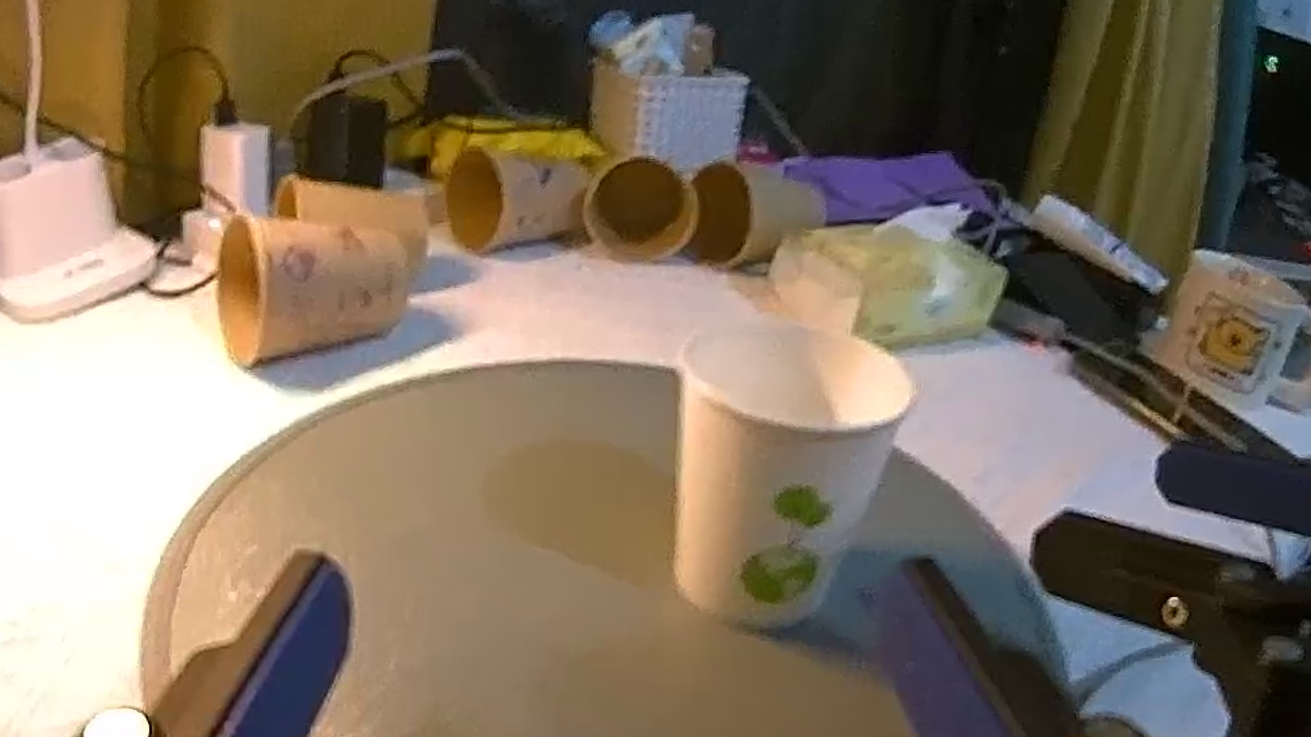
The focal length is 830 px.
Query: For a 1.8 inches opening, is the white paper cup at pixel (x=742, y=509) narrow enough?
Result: no
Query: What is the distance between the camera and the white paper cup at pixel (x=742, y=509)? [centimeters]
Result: About 23.1 centimeters.
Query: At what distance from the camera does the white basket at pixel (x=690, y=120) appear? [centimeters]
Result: About 61.2 centimeters.
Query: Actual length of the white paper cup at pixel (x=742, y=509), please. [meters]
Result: It comes to about 0.099 meters.
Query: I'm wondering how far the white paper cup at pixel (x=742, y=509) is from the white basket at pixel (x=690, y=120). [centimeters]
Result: ~44.3 centimeters
